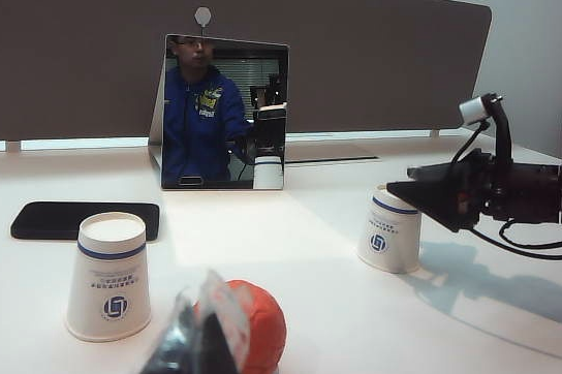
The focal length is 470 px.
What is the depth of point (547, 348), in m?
0.438
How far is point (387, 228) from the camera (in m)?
0.531
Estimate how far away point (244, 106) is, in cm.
73.0
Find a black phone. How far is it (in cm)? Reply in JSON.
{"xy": [41, 219], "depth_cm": 55.1}
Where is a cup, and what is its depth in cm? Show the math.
Location: (107, 302)
Edge pixels: (108, 213), (108, 340)
Span in pixels = 340 - 213 = 127 px
True span: about 10.1 cm
Depth = focal length * true span / span in pixels = 470 * 10.1 / 127 = 37.4 cm
